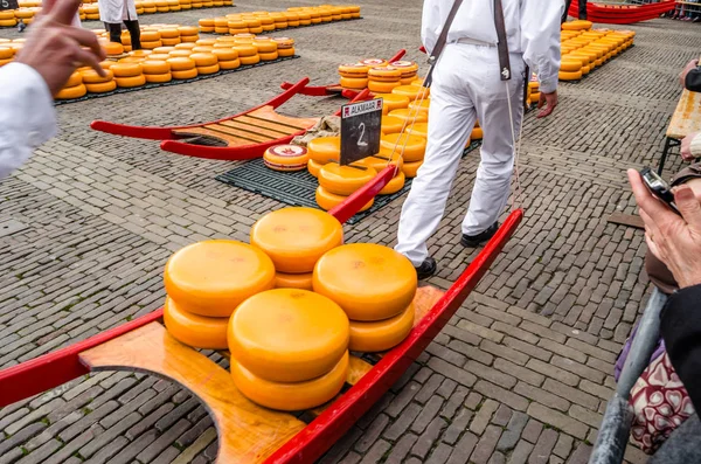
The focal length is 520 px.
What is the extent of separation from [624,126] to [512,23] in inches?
196

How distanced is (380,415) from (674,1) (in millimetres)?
23106

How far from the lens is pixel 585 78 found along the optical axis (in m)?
9.82

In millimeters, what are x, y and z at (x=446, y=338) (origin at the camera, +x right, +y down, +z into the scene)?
(579, 639, 3123)

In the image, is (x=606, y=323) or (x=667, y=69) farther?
(x=667, y=69)

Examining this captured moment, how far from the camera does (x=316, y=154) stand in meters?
4.98

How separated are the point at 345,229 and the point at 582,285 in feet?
6.06

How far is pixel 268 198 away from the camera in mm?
4812

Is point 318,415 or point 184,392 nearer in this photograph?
point 318,415

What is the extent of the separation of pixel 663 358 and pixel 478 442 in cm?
118

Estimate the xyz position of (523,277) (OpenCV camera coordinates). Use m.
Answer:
(1.24, 0.33, 3.72)

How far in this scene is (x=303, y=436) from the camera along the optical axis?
190 cm

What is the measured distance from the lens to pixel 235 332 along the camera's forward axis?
2.07 meters

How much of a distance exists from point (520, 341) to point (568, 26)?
38.7 ft

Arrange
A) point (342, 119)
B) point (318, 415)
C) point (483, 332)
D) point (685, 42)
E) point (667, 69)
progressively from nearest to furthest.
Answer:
point (318, 415) → point (483, 332) → point (342, 119) → point (667, 69) → point (685, 42)

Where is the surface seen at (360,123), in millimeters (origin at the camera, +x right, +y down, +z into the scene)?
(85, -927, 4434)

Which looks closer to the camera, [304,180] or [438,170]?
[438,170]

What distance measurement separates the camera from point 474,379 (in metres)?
2.82

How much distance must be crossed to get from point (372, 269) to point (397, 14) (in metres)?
18.0

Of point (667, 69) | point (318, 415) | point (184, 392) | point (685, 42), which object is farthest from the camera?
point (685, 42)

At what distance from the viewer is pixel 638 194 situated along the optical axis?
51.3 inches

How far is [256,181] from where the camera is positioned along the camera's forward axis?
509 centimetres

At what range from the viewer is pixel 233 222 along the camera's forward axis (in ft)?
14.3
